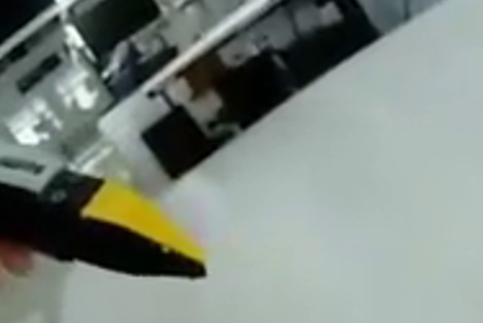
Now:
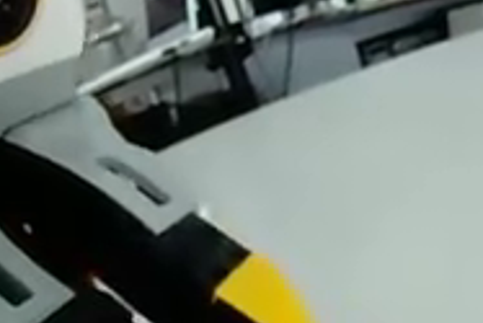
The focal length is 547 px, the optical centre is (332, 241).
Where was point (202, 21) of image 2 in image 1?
out of view
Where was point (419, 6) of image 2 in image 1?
out of view
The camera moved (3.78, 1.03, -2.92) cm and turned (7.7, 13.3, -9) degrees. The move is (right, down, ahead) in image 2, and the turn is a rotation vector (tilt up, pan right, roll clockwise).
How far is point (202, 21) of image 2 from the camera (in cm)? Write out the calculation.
In image 1: out of view, so can't triangulate
Depth by eye ~ 64.6 cm
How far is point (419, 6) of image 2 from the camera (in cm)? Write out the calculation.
In image 1: out of view, so can't triangulate
Depth by eye ~ 205.2 cm
